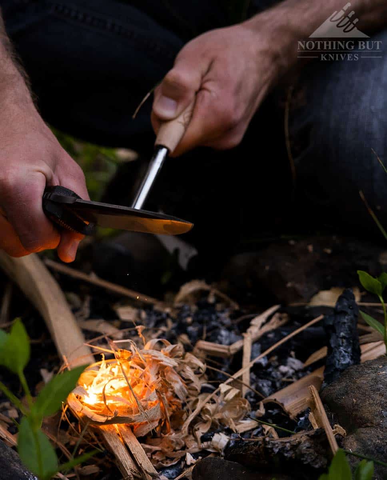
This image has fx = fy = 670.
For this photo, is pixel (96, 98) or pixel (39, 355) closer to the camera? It's pixel (39, 355).
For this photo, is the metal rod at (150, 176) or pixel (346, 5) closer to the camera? It's the metal rod at (150, 176).
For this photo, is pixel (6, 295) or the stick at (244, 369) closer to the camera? It's the stick at (244, 369).
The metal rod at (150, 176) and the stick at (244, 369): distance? Looks like 16.0cm.
